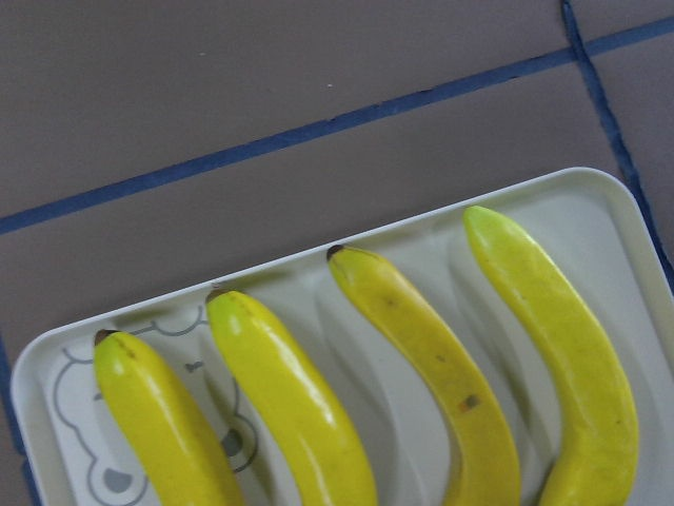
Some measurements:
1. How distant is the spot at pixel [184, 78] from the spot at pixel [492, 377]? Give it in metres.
Roughly 0.26 m
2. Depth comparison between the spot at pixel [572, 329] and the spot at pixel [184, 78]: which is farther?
The spot at pixel [184, 78]
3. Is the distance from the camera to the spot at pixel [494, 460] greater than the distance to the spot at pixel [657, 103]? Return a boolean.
False
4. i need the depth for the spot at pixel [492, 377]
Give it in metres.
Roughly 0.29 m
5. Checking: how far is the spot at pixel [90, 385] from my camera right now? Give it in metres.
Roughly 0.29 m
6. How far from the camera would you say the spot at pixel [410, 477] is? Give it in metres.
Roughly 0.28 m
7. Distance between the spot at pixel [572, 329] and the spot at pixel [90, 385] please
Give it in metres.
Roughly 0.28 m
